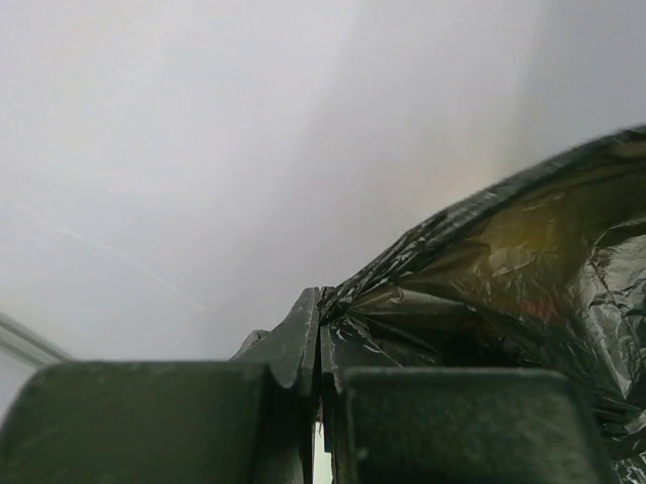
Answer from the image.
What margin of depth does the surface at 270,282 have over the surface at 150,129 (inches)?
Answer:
Around 8.2 inches, I think.
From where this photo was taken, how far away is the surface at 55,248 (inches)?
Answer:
Depth: 21.4 inches.
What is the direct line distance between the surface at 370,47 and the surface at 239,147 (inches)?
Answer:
9.0 inches or so.
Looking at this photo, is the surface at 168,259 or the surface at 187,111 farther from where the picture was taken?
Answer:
The surface at 168,259 is the farther one.
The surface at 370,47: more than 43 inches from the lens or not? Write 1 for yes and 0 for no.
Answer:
0
